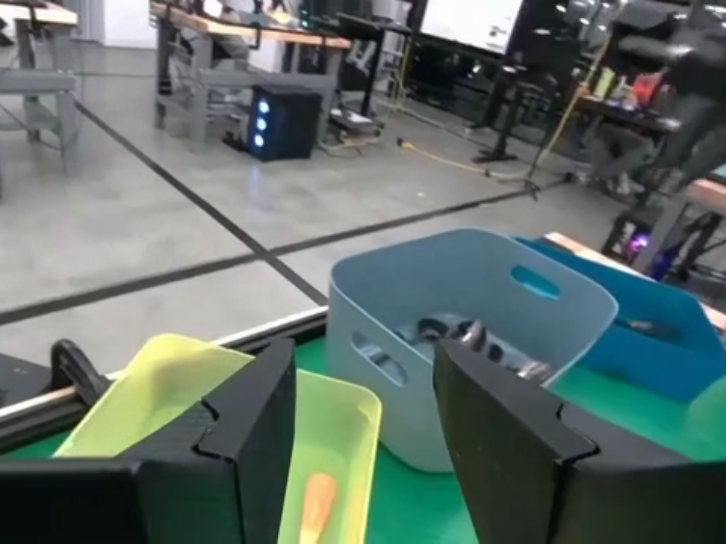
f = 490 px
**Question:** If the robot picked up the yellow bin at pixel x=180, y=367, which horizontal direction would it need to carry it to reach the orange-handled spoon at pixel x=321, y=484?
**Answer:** right

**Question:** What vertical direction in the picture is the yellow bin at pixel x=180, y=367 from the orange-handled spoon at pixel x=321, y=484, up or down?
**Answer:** up

